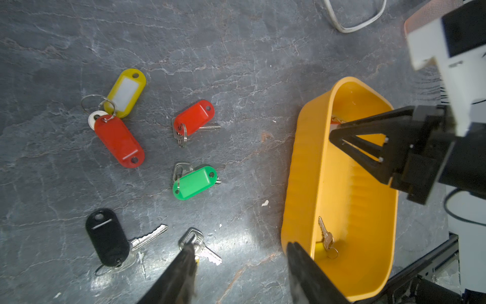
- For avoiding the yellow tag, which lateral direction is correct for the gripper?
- right
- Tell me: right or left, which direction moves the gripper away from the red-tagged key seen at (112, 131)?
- right
